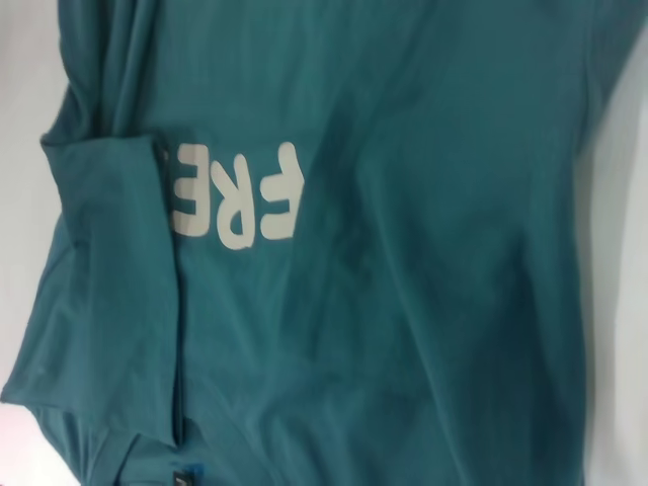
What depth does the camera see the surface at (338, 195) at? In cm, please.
About 26.8 cm.

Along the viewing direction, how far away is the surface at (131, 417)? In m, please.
About 0.386 m.

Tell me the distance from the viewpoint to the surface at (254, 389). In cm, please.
About 31.6 cm.

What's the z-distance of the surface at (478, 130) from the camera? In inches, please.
About 9.3 in.

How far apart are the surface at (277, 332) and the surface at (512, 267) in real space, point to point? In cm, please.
About 11.3 cm.

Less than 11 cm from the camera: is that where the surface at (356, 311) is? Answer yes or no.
No.

